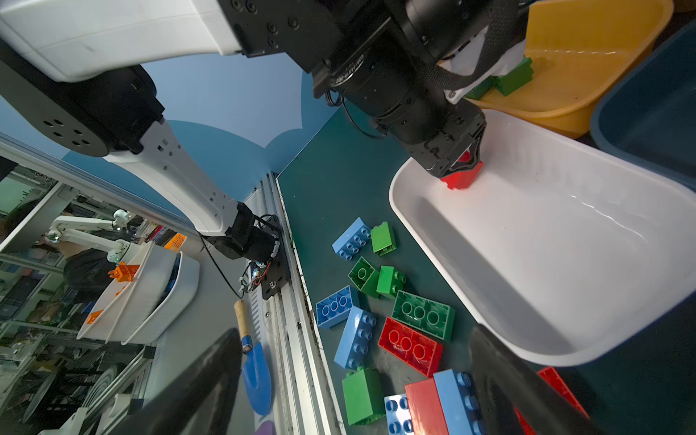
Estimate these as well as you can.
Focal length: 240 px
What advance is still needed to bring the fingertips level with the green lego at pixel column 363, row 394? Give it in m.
0.080 metres
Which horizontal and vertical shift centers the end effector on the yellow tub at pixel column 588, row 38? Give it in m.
0.305 metres right; 0.119 metres up
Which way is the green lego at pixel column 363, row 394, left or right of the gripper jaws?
right
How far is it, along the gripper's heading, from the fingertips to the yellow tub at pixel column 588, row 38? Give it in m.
0.294 metres
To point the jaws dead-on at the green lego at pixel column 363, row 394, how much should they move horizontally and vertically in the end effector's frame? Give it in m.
0.016 metres right; 0.199 metres down
